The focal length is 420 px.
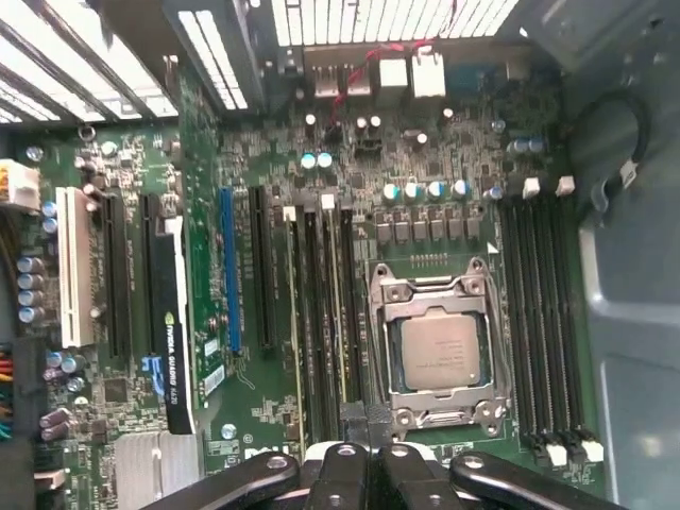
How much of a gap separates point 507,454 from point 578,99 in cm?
20.7

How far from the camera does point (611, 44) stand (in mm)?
182

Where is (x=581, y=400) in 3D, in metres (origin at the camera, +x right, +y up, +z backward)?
(0.141, -0.080, -0.241)

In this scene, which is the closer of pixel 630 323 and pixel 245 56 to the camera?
pixel 245 56

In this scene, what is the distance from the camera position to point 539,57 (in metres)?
0.236

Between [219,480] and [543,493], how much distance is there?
72 mm

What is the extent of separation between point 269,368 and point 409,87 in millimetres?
173

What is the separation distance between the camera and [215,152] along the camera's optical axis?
22.6 cm

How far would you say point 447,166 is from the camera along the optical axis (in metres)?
0.249

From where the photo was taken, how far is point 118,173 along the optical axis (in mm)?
241

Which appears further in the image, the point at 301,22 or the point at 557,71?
the point at 557,71

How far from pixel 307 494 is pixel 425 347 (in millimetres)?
152

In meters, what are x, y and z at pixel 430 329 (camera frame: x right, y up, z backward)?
(0.052, -0.039, -0.236)

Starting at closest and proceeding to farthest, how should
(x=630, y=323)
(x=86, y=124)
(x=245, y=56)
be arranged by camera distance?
(x=245, y=56) → (x=630, y=323) → (x=86, y=124)

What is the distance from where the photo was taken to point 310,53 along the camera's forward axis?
0.217 m

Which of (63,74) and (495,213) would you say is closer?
(63,74)

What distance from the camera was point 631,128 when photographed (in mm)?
205

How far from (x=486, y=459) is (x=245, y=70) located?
0.183 metres

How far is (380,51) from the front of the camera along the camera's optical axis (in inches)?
8.64

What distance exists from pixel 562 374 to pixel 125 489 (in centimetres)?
24.9

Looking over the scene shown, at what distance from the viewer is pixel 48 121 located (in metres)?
0.230

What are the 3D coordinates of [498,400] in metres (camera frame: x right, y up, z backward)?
(0.091, -0.079, -0.238)

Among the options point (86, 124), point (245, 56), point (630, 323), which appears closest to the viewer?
point (245, 56)
